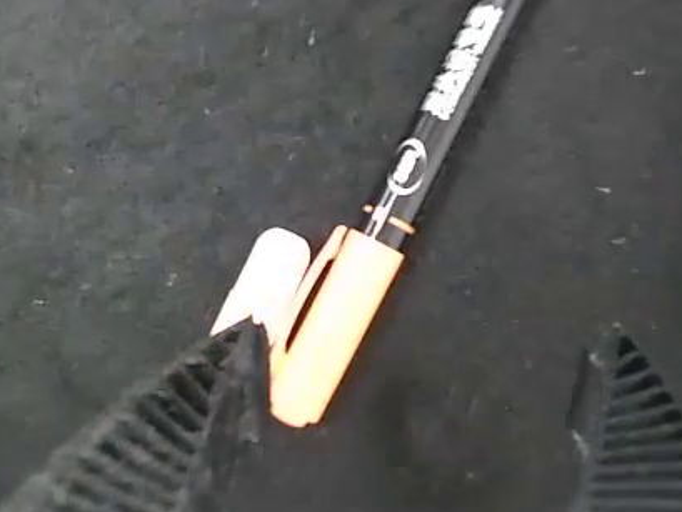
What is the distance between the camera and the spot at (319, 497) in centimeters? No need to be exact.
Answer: About 15 centimetres.
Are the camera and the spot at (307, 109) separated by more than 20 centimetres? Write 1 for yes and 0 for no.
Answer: 0
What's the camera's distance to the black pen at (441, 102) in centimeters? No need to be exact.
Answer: About 14 centimetres.
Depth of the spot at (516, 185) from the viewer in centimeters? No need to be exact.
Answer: About 15 centimetres.
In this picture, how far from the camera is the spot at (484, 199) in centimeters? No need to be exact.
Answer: About 15 centimetres.
